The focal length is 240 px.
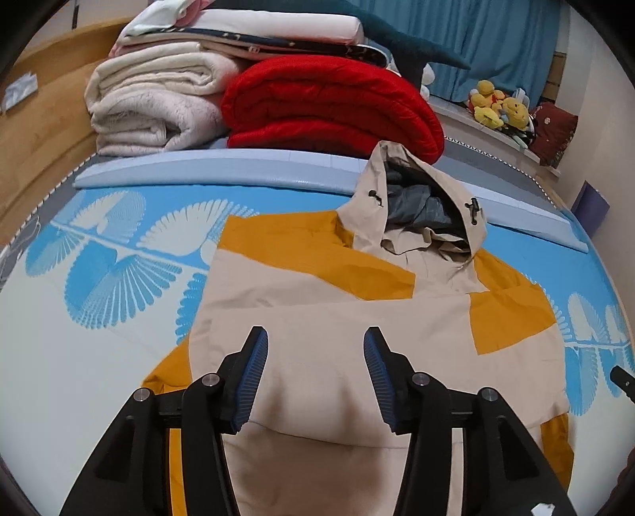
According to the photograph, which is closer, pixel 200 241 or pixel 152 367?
pixel 152 367

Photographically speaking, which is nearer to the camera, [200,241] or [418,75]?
[200,241]

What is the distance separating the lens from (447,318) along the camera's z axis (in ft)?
0.902

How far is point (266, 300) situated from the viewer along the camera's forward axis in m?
0.262

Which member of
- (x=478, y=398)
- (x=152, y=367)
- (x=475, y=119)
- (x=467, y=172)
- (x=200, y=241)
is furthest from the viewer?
(x=475, y=119)

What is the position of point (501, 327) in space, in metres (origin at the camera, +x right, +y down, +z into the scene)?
(0.266, 0.083, 0.269)

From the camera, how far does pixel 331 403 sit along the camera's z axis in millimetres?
210

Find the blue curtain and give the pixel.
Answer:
(508, 44)

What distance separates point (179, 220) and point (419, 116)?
551 millimetres

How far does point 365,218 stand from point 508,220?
0.457 metres

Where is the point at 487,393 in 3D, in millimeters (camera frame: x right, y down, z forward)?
(60, 43, 62)

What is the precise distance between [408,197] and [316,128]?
0.292 meters

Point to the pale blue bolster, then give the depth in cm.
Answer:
(222, 171), 45.6 cm

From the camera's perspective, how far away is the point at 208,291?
0.261m

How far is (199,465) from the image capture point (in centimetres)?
4.2

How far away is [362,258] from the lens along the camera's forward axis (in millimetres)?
303

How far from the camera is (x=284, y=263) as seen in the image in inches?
11.46

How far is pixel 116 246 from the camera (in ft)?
1.081

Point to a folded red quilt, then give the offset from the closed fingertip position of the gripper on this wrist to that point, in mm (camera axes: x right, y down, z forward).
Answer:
(330, 107), offset (32, -401, 335)

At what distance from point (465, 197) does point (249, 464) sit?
44.7 centimetres
